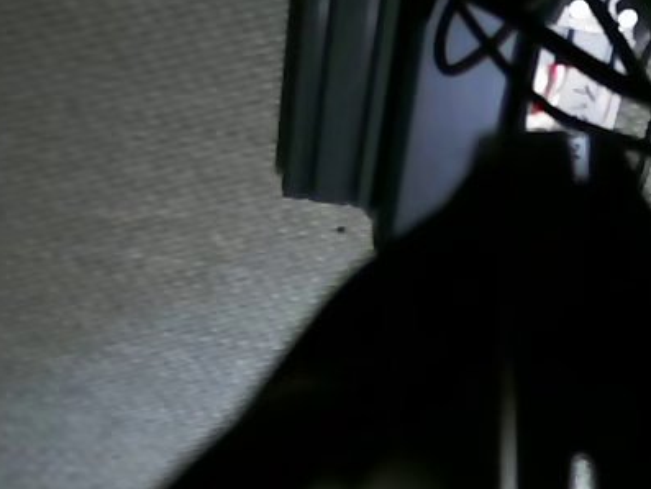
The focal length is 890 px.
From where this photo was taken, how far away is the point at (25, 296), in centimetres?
73.4
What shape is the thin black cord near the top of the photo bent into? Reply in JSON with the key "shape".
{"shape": "loop"}
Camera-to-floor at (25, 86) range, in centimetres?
64.5
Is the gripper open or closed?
It's too dark to tell whether the gripper is open or closed.
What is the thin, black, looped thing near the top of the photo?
It looks like a black cable.
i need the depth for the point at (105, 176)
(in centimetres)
67.4
